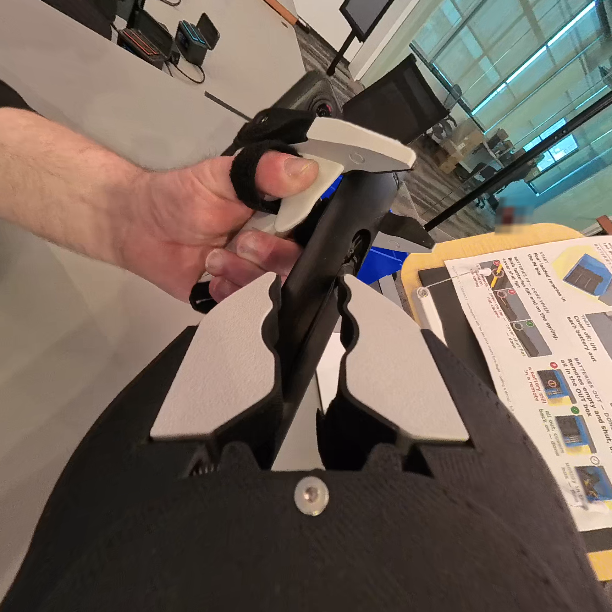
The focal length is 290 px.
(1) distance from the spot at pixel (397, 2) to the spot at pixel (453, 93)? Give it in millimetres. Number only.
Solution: 1655
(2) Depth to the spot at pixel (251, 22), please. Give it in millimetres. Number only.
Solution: 1091
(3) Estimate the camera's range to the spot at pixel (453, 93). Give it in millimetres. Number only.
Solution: 4670
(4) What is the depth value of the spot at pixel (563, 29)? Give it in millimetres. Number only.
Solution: 4018
